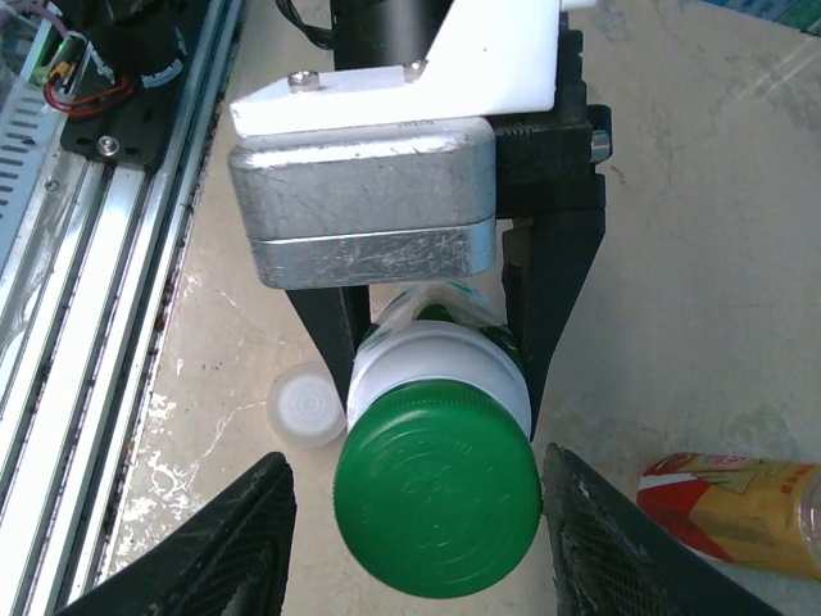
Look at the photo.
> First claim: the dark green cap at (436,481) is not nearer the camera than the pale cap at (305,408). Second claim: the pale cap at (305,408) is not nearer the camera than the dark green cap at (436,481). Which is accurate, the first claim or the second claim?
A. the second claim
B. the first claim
A.
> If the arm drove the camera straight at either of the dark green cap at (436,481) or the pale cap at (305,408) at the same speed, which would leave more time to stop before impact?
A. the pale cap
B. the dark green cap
A.
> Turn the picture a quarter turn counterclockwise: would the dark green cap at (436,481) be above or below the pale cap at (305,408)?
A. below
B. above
B.
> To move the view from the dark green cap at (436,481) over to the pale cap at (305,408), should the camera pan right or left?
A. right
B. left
B.
